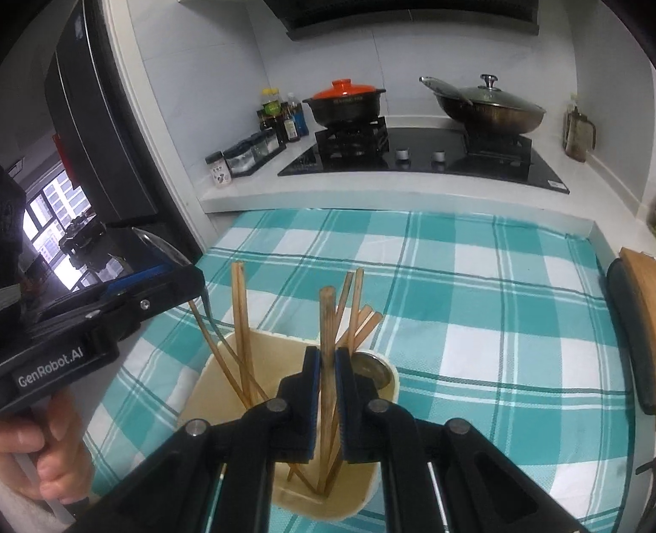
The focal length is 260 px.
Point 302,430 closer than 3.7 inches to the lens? Yes.
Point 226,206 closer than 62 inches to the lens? Yes.
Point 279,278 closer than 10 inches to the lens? No.
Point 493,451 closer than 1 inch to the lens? No.
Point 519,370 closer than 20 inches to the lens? Yes.
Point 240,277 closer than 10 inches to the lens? Yes.
